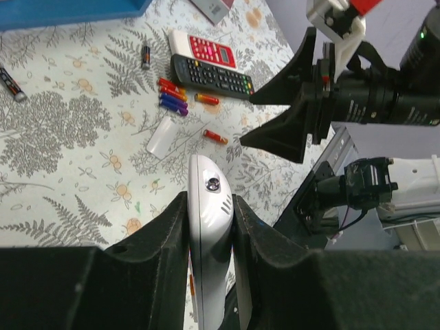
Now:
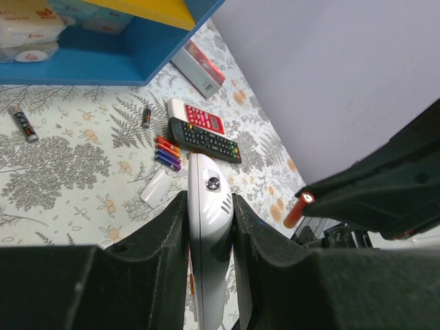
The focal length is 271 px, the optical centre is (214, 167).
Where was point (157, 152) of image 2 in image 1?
[160, 97]
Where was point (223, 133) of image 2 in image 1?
[234, 66]
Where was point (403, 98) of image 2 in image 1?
out of view
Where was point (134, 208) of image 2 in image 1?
[141, 161]
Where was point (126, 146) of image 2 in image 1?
[126, 93]
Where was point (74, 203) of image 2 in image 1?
[77, 163]
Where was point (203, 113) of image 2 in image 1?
[211, 44]
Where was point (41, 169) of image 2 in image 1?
[37, 130]
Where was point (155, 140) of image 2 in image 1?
[158, 83]
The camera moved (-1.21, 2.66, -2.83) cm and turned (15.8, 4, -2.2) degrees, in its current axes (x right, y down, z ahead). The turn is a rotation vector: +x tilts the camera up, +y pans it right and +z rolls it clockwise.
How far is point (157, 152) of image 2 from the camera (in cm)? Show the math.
Same point in image 1: (160, 97)
Lens distortion: small
With the camera's turn undone = (160, 97) rotated by (-15.8, -4, 2.2) degrees = (143, 170)
Disparity in y = 170 − 152 = 18 px
Pixels from centre = 170 − 167 = 3 px
Depth = (focal length × move down − pixels from centre × move ahead) ÷ disparity = (271 × 2.66 − 3 × (-2.83)) ÷ 18 = (720.86 − (-8.49)) ÷ 18 = 729.35 ÷ 18 = 40.5 cm
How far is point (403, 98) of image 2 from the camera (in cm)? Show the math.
Same point in image 1: out of view, so can't triangulate
Depth by eye ≈ 63.9 cm
